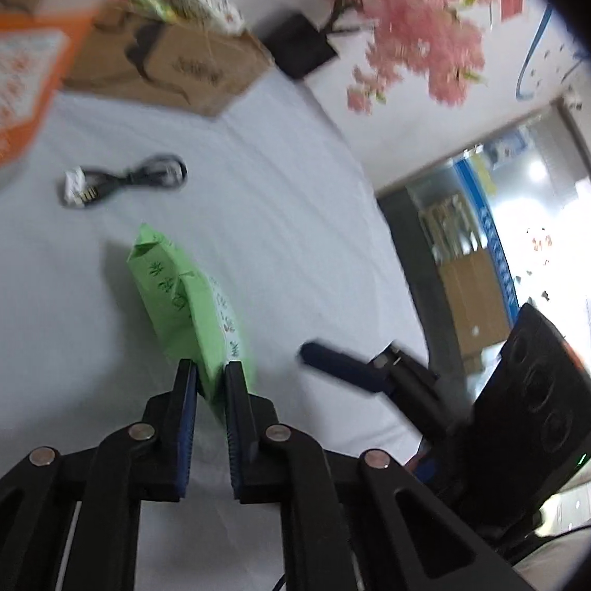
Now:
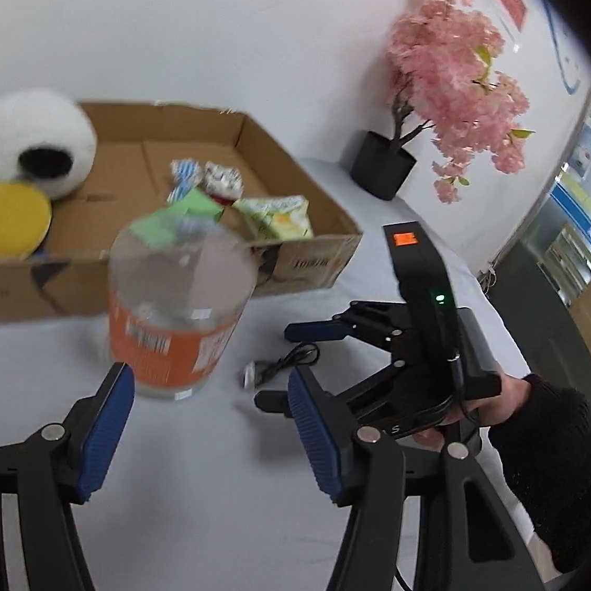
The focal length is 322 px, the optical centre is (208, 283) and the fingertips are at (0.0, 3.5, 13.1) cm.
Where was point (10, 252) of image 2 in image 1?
out of view
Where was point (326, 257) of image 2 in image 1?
[220, 71]
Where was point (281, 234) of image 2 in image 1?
[171, 24]
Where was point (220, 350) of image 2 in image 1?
[28, 105]
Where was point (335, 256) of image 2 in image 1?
[230, 75]
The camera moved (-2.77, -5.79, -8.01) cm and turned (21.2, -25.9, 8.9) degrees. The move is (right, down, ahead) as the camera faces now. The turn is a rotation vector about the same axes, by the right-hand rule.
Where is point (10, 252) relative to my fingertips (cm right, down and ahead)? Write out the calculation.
Match in image 1: out of view, so can't triangulate
Estimated depth ≈ 21.6 cm
Right of the camera ≈ -15.4 cm
Down from the camera ≈ -2.5 cm
Offset = (right, down, depth) - fingertips = (-15.4, -2.5, 21.6) - (0.0, 3.5, 13.1) = (-15.4, -6.0, 8.5) cm
Between the fingers? no
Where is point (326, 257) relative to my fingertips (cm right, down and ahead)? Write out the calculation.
Match in image 1: (220, 71)
Lens distortion: too large to triangulate
Estimated depth ≈ 30.0 cm
Right of the camera ≈ 11.6 cm
Down from the camera ≈ -2.6 cm
Offset = (right, down, depth) - fingertips = (11.6, -2.6, 30.0) - (0.0, 3.5, 13.1) = (11.6, -6.1, 16.9) cm
Between the fingers? no
